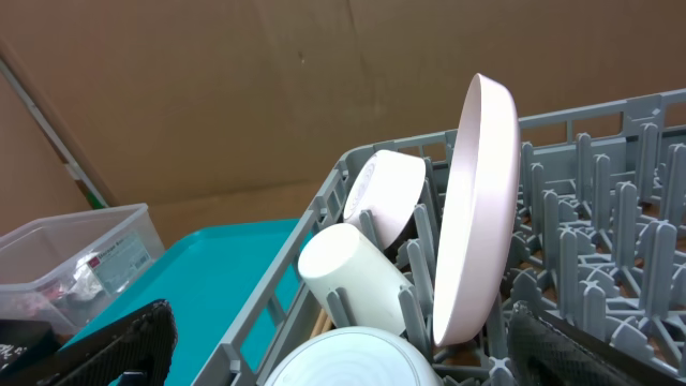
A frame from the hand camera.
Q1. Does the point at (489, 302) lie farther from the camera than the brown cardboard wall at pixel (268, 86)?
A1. no

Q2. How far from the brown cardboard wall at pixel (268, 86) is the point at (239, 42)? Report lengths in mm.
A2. 87

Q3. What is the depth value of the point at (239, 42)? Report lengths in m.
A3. 0.604

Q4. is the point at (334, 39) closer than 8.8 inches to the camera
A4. no

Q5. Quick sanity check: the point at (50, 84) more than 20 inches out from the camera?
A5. yes

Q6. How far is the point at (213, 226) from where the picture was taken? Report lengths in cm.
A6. 59.2

